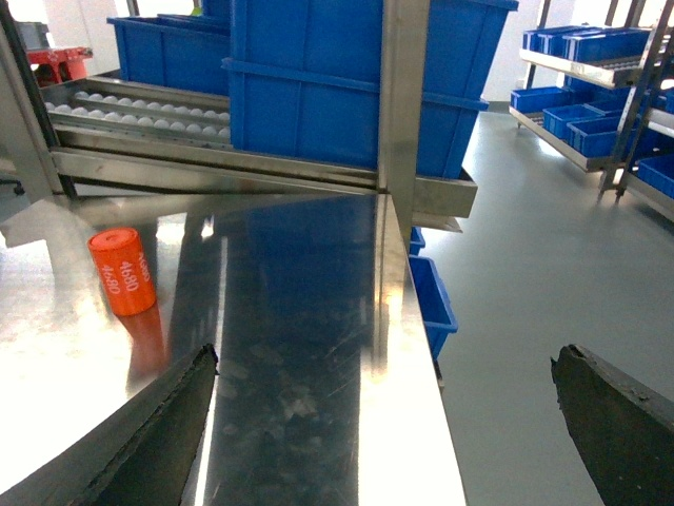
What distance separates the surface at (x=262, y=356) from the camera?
Approx. 40.0 centimeters.
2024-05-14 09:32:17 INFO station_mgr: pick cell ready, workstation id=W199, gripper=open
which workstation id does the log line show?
The workstation id is W199.
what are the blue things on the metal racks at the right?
Blue storage bins
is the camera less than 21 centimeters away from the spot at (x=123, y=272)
Nope.
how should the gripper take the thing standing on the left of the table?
Close the fingers gently around its sides and keep it upright so it doesn't tip or roll.
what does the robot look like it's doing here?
It looks set up for a pick task at a table, with the gripper open and nothing held.
